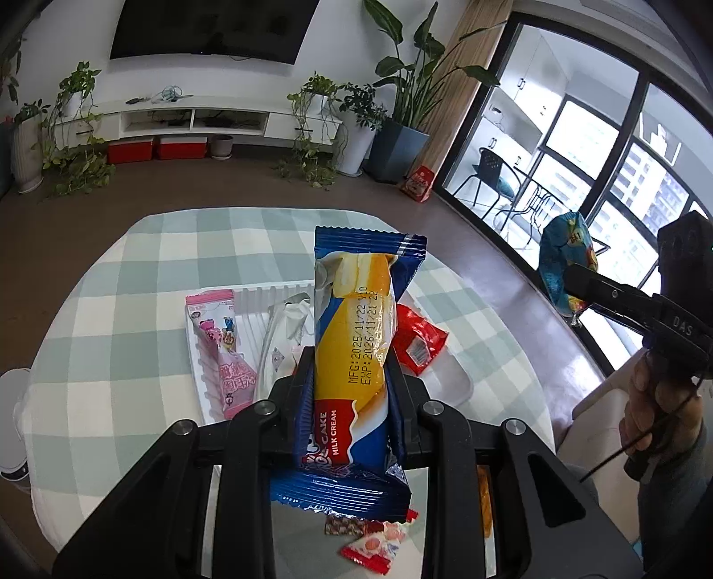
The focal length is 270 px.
From this vantage point, how far off is the tabletop at (133,286)? Answer in a sentence. From the viewpoint of this photo, the tabletop at (133,286) is 272 mm away.
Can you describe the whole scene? A round table with a checked cloth holds a white tray of packaged snacks, and black gripper jaws reach in from the front. Another hand-held gripper is on the right, holding a blue packet. Behind the table are a wall-mounted TV, a low white cabinet, potted plants and large glass doors.
Compute the norm of the vector from the milk cream cake bar at (352,338) to the red packet at (417,340). Answer in a sentence. The actual distance between the milk cream cake bar at (352,338) and the red packet at (417,340) is close to 225 mm.
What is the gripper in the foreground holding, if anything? A wrapped milk cream cake
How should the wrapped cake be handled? Grip it gently so that the soft cake inside isn't crushed.
Taking the pink packet at (221,347) as the closer one, how much farther is the spot at pixel (541,197)? Answer in a sentence. Compared with the pink packet at (221,347), the spot at pixel (541,197) is farther from the lens by 2533 mm.
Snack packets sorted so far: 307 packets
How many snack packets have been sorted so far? 307 packets
Roughly how far is the white tray at (458,388) from the spot at pixel (287,78) in the actual scene? Answer in a sentence. The white tray at (458,388) and the spot at pixel (287,78) sit about 2323 mm from each other.
